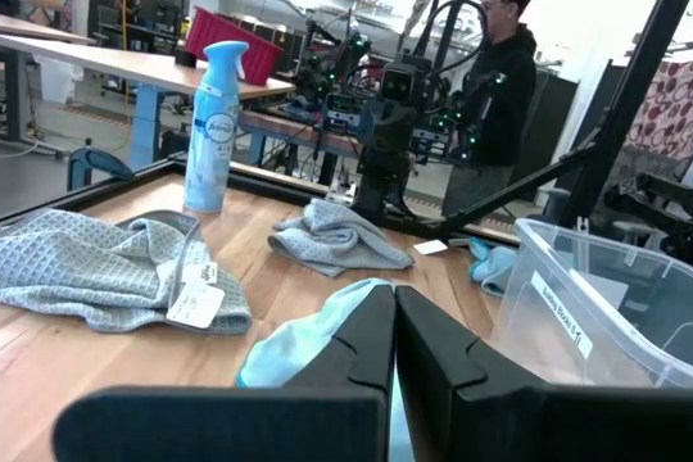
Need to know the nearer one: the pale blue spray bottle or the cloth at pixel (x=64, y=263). The cloth.
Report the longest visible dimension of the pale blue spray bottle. 9.4 inches.
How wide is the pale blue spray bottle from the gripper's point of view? 2.3 inches.
